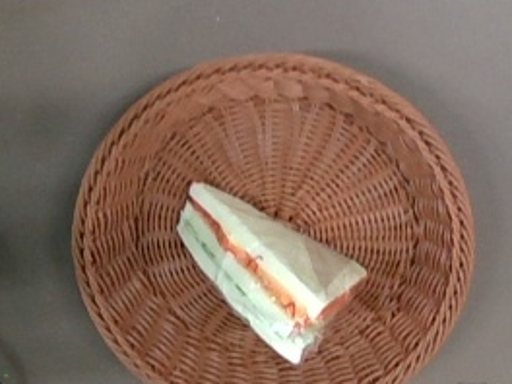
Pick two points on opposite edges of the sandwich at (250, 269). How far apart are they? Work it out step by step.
Physical span ~ 6.9 cm
Opposite edges: (227, 300), (284, 224)
Span in pixels = sqrt((284 - 227)**2 + (300 - 224)**2) = 95 px
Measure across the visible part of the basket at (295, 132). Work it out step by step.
Physical span ~ 28.8 cm
Opposite edges: (74, 239), (472, 239)
Span in pixels = 472 - 74 = 398 px
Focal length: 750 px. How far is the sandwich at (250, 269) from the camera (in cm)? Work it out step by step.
Distance from the camera = focal length * physical span / span in pixels = 750 * 6.9 / 95 = 54.5 cm
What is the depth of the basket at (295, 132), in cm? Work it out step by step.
Distance from the camera = focal length * physical span / span in pixels = 750 * 28.8 / 398 = 54.3 cm
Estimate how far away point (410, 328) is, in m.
0.58
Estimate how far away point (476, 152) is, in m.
0.59
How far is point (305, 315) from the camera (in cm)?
48.7
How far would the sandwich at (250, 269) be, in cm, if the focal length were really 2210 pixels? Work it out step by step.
Distance from the camera = focal length * physical span / span in pixels = 2210 * 6.9 / 95 = 160.5 cm
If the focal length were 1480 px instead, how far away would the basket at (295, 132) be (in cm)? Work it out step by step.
Distance from the camera = focal length * physical span / span in pixels = 1480 * 28.8 / 398 = 107.1 cm
